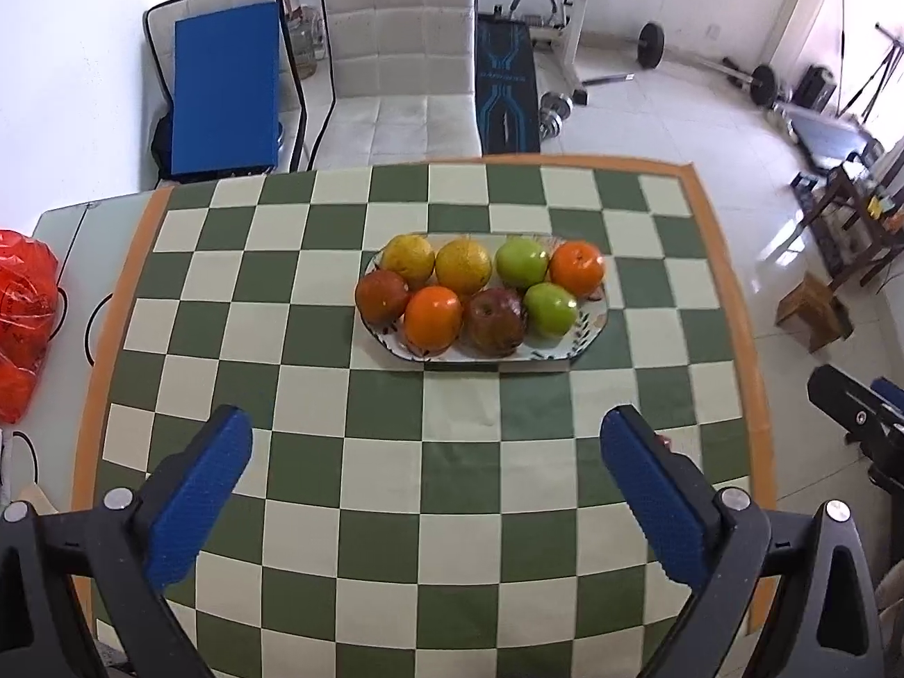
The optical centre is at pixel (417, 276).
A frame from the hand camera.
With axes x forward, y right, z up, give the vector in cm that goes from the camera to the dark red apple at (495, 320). (40.0, 6.9, -3.6)
